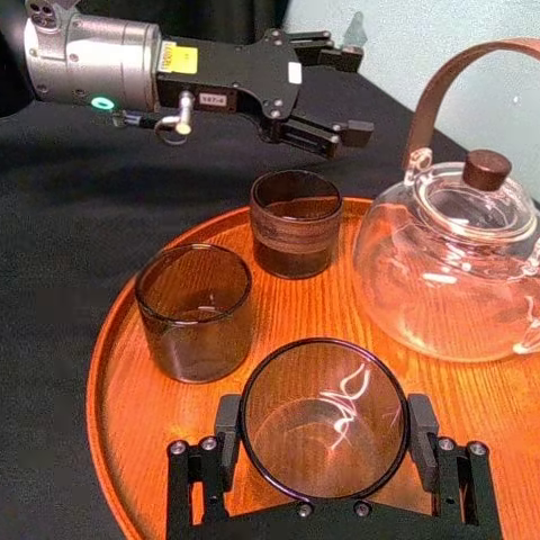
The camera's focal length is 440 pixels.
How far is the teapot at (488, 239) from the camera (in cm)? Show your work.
Physical span ≈ 18.4 cm
Edges: (470, 48), (500, 356)
Apparent span = √((500 - 470)² + (356 - 48)²) = 309 px
Depth = focal length · physical span / apparent span = 440 · 18.4 / 309 = 26.2 cm
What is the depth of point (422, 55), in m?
0.592
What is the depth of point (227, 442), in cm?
16.0
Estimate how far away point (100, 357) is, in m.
0.270
